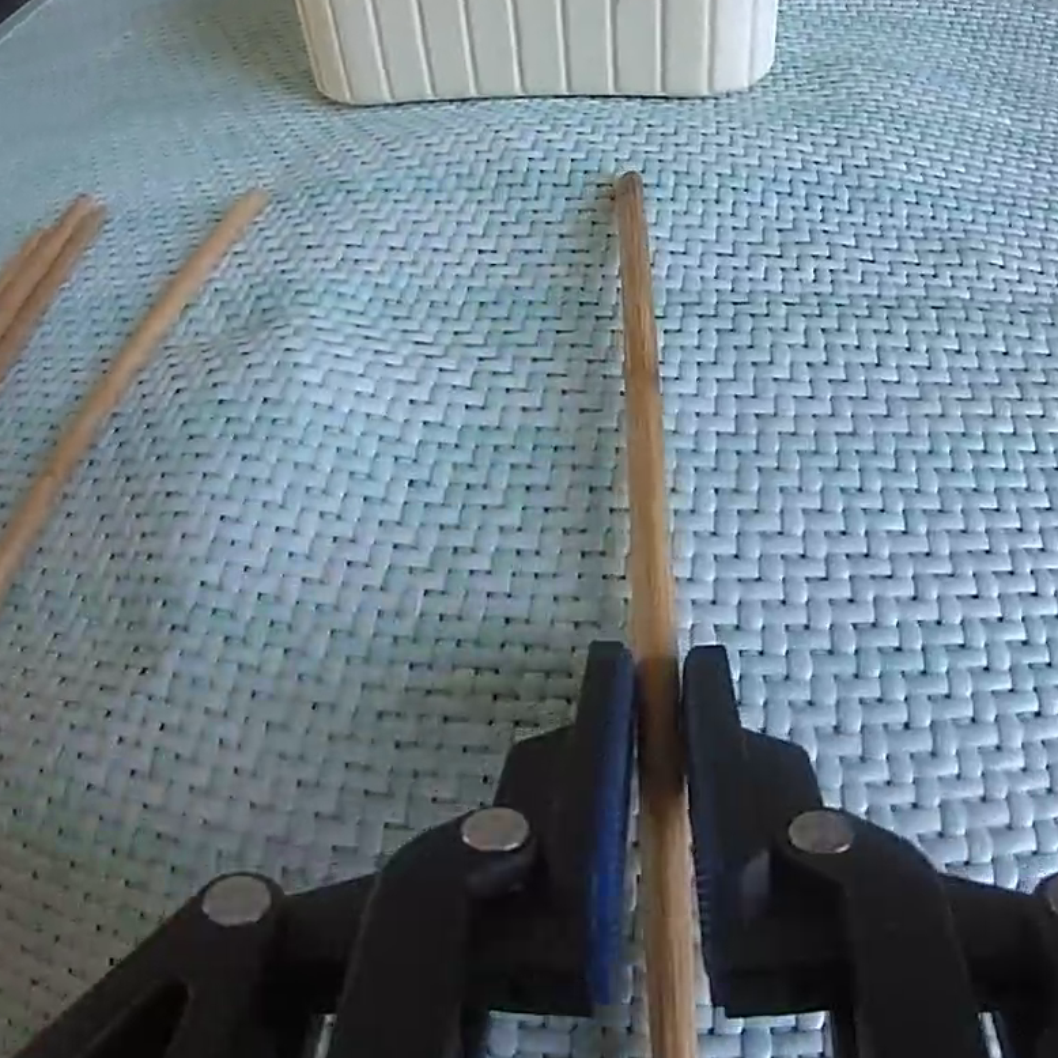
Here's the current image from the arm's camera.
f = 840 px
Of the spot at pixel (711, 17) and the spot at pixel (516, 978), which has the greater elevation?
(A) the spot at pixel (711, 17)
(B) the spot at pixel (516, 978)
(B) the spot at pixel (516, 978)
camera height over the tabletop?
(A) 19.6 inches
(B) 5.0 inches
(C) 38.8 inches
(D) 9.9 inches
(B) 5.0 inches
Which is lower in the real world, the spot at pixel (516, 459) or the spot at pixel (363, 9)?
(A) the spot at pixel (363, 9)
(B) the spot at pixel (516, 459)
(B) the spot at pixel (516, 459)
